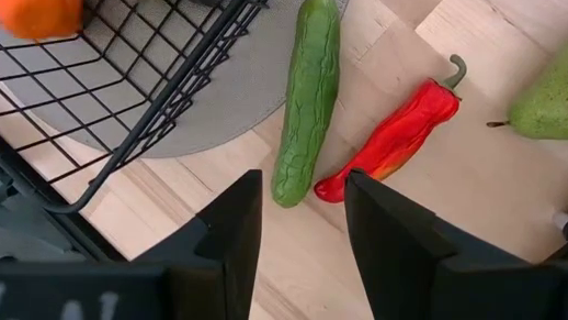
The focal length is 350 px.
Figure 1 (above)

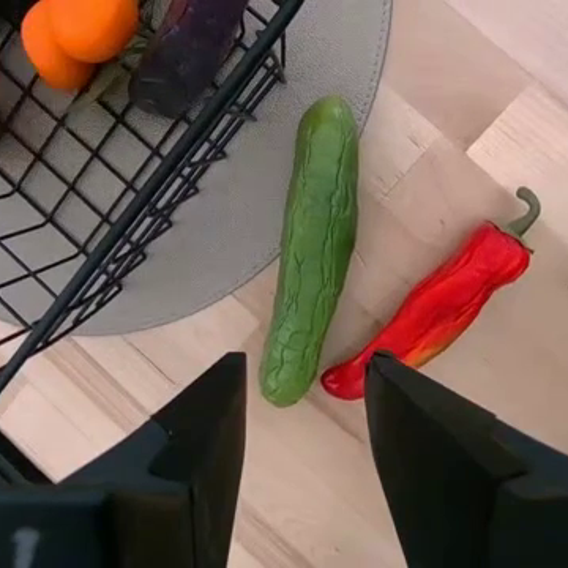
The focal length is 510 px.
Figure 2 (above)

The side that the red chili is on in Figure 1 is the right.
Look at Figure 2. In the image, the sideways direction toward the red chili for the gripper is right.
